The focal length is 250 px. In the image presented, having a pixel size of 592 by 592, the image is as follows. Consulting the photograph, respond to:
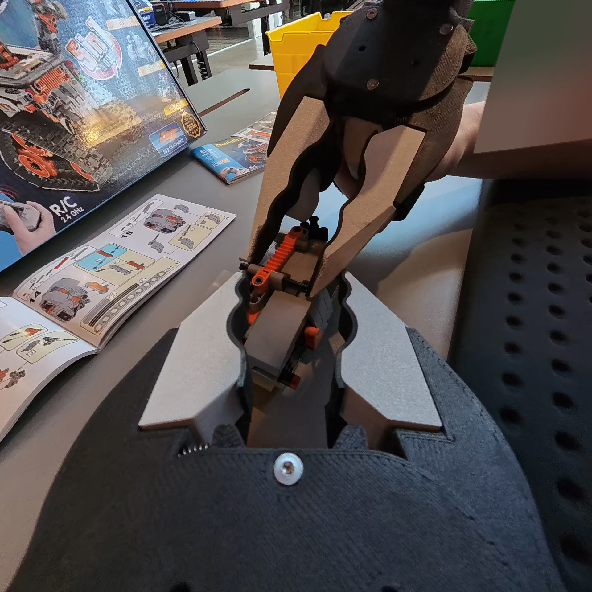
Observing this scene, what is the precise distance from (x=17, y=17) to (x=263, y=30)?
10.864 ft

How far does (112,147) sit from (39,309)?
19.3 cm

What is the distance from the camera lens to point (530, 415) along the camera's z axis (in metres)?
0.13

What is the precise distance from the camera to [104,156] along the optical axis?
0.911 ft

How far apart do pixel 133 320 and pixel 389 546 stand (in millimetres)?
226

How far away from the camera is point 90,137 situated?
26.6 centimetres

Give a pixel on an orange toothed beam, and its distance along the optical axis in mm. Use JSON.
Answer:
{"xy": [278, 256], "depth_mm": 154}

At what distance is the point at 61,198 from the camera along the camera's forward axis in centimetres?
25.0

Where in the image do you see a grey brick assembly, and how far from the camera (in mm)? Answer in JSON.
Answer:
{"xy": [275, 330], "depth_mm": 134}

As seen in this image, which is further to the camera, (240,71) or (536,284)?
(240,71)

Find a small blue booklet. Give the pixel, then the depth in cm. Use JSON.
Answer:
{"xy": [233, 157], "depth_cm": 36.8}

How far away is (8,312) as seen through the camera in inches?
8.12

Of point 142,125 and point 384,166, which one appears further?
point 142,125

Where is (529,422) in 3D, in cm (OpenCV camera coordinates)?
(12.0, 6.5, 12.8)

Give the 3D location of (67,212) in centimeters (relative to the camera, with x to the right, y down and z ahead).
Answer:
(-23.5, -8.6, 25.5)

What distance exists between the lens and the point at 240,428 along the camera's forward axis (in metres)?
0.15

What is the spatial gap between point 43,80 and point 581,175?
1.694 feet

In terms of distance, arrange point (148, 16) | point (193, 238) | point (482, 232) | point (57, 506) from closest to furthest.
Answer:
point (57, 506) < point (482, 232) < point (193, 238) < point (148, 16)

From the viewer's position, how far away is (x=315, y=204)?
194 millimetres

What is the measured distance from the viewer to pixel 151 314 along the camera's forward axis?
21.0 centimetres

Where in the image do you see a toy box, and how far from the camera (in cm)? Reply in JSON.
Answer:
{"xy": [80, 112], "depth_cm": 25.9}
